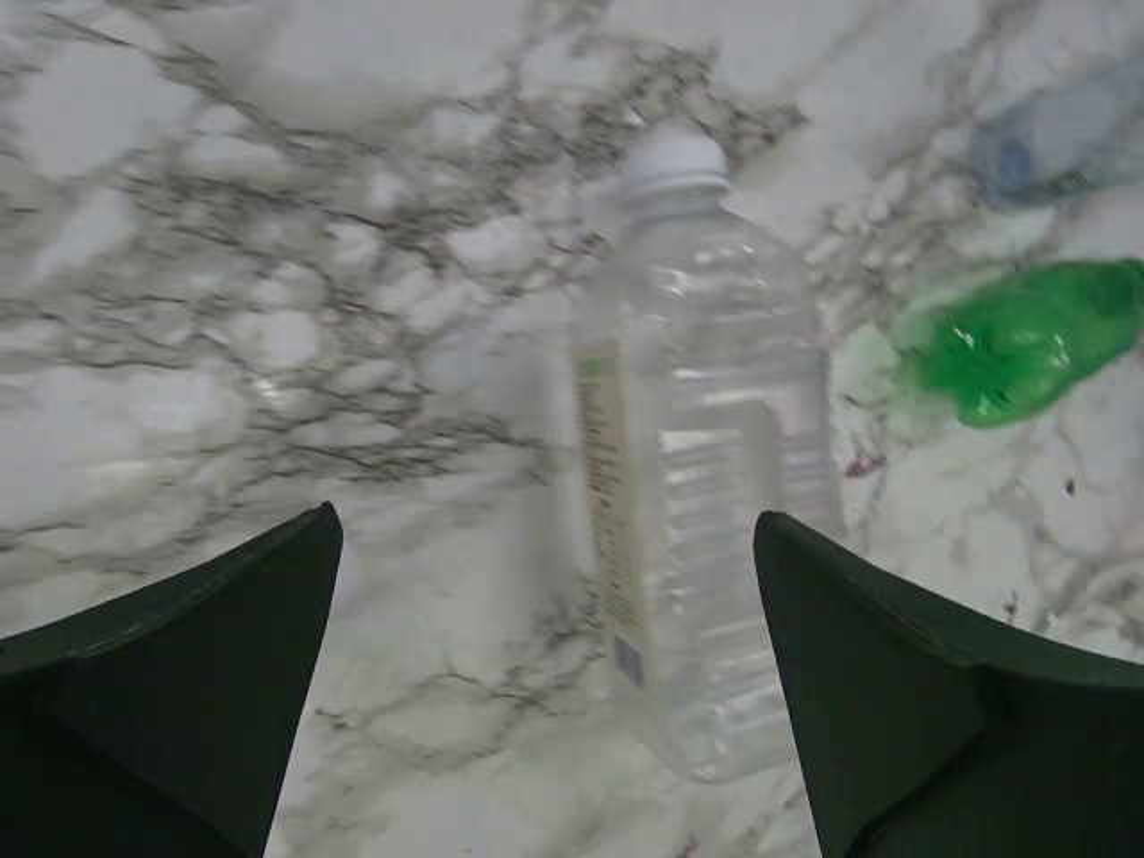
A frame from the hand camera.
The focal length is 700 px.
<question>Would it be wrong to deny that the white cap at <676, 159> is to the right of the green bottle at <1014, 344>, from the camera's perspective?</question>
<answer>no</answer>
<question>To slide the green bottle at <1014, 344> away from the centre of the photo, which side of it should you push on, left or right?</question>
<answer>left</answer>
